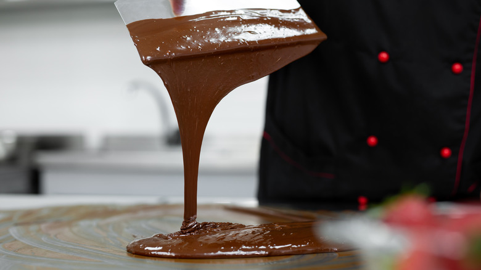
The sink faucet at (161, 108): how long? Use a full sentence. The physical length of the sink faucet at (161, 108) comes to roughly 0.29 m.
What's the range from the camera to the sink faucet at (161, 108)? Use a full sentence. The camera is separated from the sink faucet at (161, 108) by 2.60 m.
